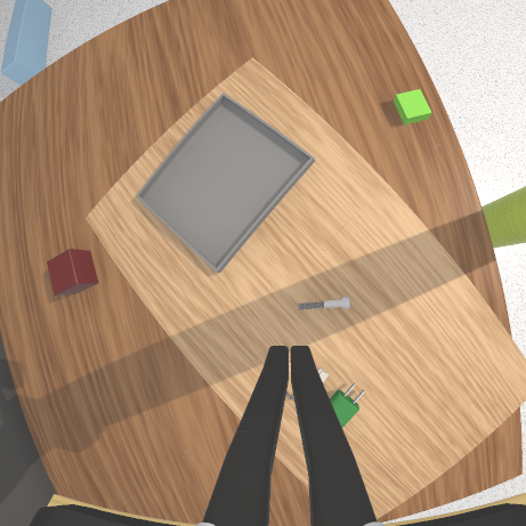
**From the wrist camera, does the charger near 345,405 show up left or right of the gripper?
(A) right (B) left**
(A) right

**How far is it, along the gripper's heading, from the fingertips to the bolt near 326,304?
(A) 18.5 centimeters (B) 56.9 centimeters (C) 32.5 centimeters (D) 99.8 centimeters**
(A) 18.5 centimeters

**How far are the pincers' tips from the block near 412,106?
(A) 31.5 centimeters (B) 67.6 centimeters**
(A) 31.5 centimeters

